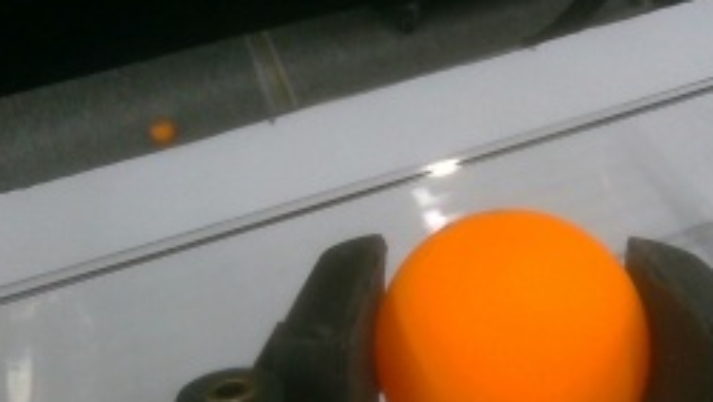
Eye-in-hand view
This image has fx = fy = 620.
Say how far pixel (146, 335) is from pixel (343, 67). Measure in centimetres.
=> The distance is about 116.3 centimetres.
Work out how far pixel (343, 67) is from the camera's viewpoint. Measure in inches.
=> I'd estimate 52.2 inches.
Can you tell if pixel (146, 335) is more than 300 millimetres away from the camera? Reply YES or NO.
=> NO
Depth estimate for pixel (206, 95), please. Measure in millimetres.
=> 1304 millimetres, roughly.
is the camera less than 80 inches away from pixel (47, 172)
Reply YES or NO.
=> YES
